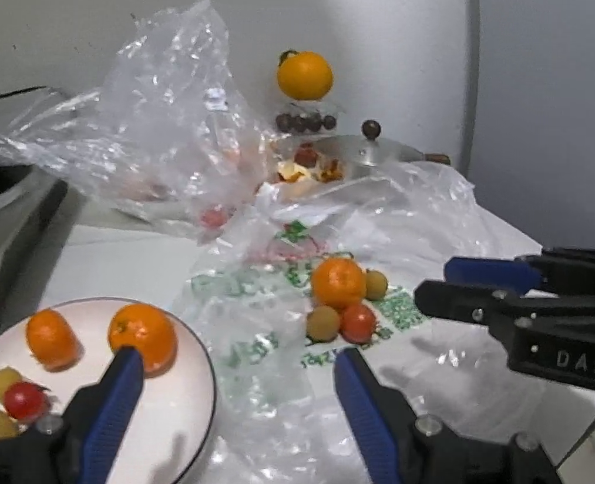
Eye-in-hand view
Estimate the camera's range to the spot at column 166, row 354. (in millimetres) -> Estimated at 204 millimetres.
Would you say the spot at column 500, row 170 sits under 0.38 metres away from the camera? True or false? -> False.
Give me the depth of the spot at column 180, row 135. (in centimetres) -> Roughly 36.2 centimetres from the viewpoint.
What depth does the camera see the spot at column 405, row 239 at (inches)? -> Around 13.8 inches.
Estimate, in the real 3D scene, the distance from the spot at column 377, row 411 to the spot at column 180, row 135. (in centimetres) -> 35.2 centimetres
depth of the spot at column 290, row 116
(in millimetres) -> It's 607 millimetres away.
